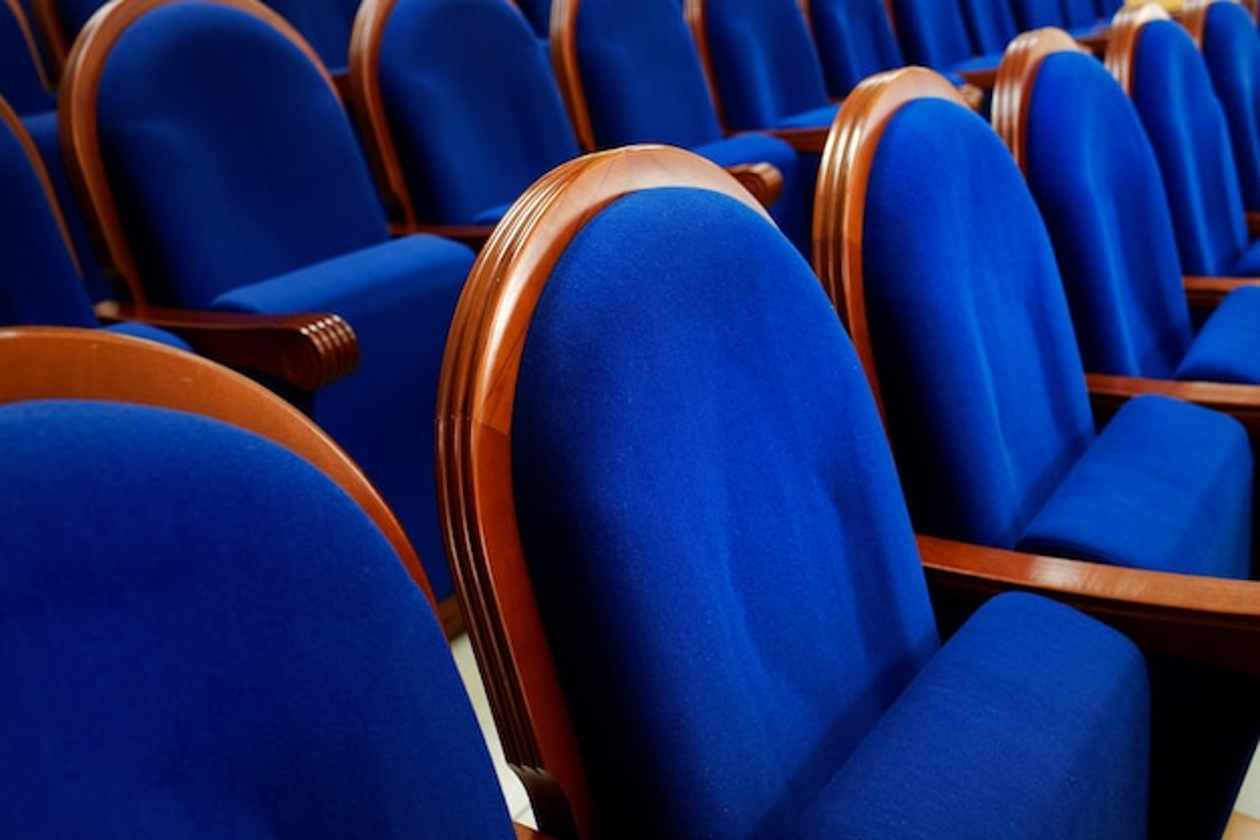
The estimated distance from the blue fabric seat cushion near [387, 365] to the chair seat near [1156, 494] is 1.05 m.
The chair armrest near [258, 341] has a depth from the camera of 2.20 m.
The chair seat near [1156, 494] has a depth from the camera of 1.88 m.
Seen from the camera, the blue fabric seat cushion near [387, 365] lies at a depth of 2.40 m.
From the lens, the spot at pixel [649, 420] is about 1.42 m away.
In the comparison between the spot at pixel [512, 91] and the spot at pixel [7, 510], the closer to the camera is the spot at pixel [7, 510].
